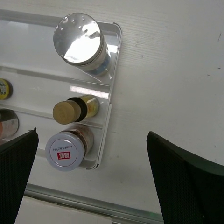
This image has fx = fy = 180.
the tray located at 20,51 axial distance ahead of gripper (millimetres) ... 254
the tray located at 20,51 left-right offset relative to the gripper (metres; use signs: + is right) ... -0.158
